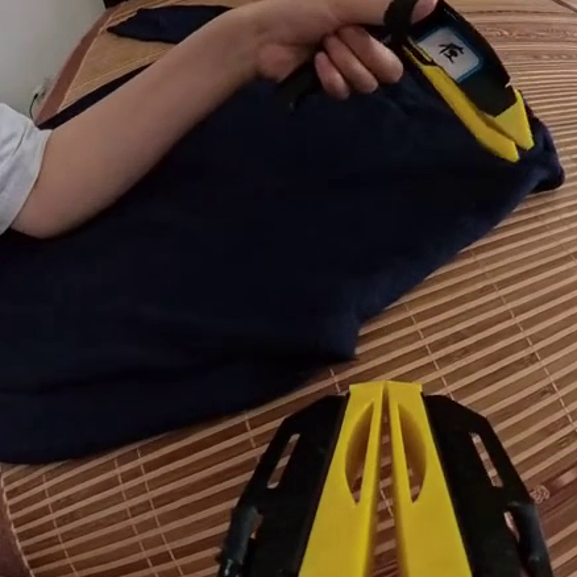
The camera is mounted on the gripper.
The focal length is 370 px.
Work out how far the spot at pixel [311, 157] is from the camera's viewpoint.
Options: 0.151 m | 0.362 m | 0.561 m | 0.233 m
0.362 m
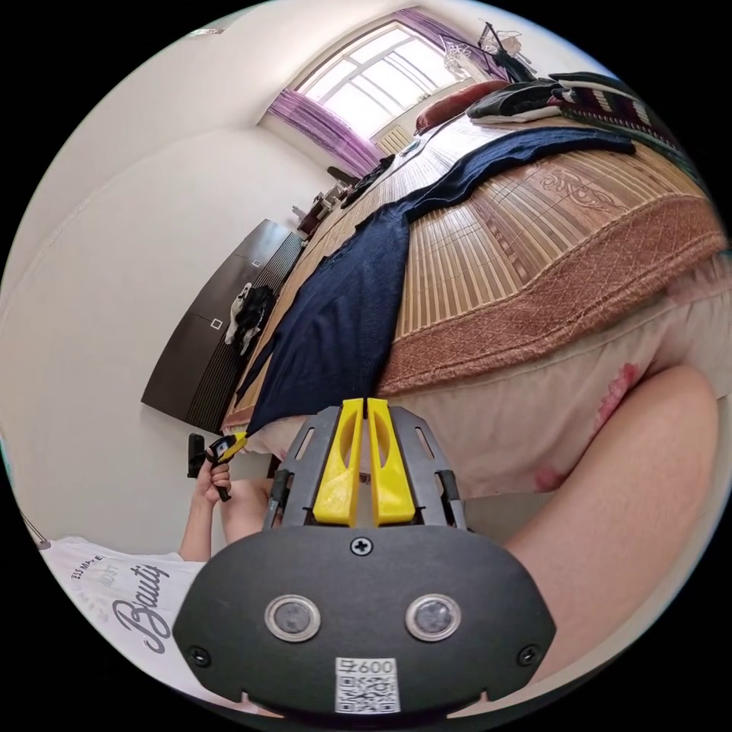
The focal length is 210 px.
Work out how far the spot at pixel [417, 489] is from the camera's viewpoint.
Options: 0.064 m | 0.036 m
0.064 m
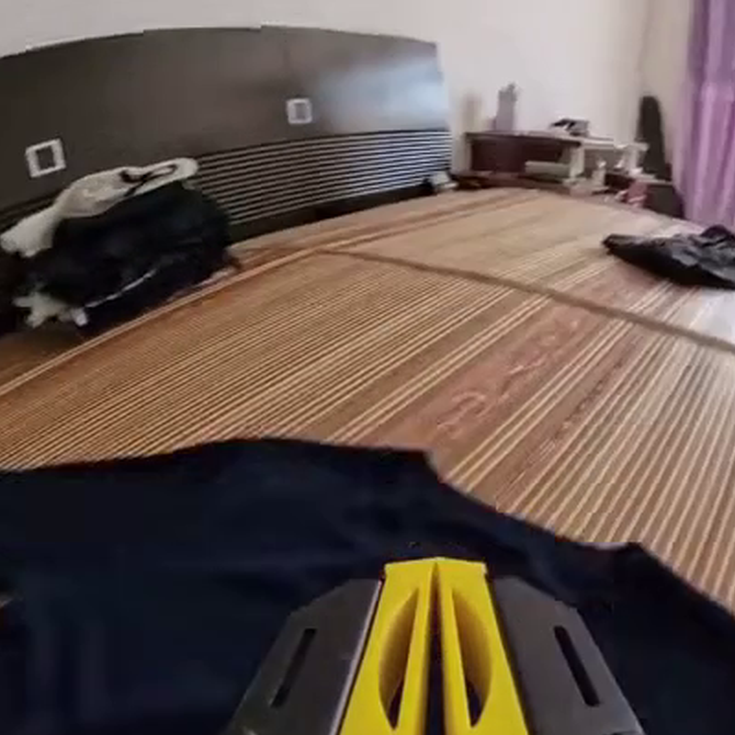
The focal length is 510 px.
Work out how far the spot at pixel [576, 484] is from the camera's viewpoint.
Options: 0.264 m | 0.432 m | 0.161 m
0.432 m
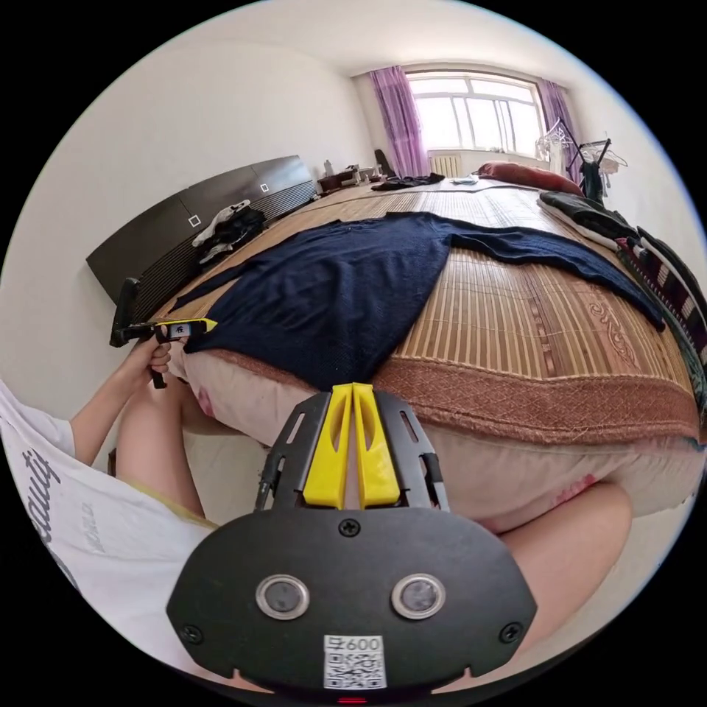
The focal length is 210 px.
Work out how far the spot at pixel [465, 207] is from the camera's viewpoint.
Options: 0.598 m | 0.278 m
0.598 m
